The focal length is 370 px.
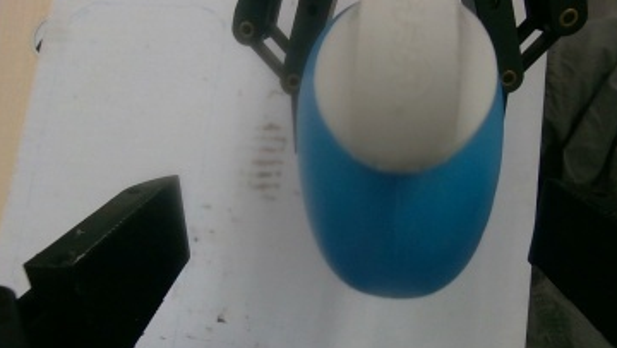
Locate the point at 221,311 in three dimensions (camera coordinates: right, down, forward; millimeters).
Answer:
(-77, 123, 334)

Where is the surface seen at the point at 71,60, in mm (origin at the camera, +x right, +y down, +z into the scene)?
(-250, -119, 400)

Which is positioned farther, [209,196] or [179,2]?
[179,2]

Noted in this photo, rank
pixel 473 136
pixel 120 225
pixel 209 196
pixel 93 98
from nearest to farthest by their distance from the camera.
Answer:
pixel 473 136, pixel 120 225, pixel 209 196, pixel 93 98

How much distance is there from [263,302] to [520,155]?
0.260 m

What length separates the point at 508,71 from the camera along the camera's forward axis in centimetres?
10.1

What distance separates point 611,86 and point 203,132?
16.91 inches

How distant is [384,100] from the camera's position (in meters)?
0.055

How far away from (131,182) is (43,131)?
0.116 meters

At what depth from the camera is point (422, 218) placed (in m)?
0.072

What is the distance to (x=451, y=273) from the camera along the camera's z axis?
0.101 metres

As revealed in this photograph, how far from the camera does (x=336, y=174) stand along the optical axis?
72 mm

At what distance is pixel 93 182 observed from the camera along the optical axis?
0.373 metres

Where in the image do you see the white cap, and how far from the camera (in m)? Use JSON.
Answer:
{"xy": [403, 60], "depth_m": 0.053}

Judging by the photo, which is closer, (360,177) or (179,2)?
(360,177)

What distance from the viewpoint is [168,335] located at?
13.32 inches

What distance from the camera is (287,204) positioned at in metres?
0.340

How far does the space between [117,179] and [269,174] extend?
15.4 centimetres

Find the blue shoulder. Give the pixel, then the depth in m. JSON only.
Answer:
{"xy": [398, 230], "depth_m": 0.074}
